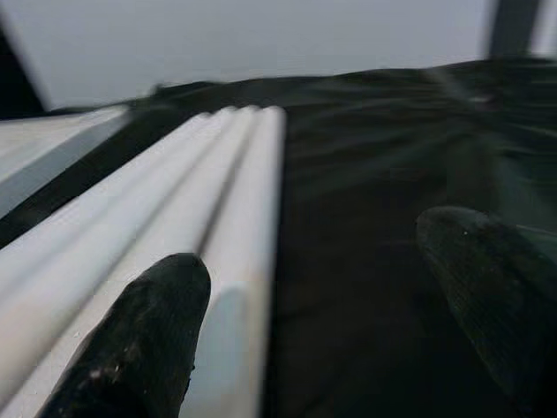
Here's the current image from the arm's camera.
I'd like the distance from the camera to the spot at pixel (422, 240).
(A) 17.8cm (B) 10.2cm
(B) 10.2cm
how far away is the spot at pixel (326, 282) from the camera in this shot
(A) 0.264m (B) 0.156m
(B) 0.156m
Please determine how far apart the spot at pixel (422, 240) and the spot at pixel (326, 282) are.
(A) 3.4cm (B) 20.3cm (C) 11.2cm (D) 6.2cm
(D) 6.2cm
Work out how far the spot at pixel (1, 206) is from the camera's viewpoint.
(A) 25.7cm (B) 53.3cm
(A) 25.7cm
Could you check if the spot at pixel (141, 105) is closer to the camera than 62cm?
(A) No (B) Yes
(B) Yes
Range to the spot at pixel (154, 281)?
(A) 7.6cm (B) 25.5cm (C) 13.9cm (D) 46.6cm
(A) 7.6cm
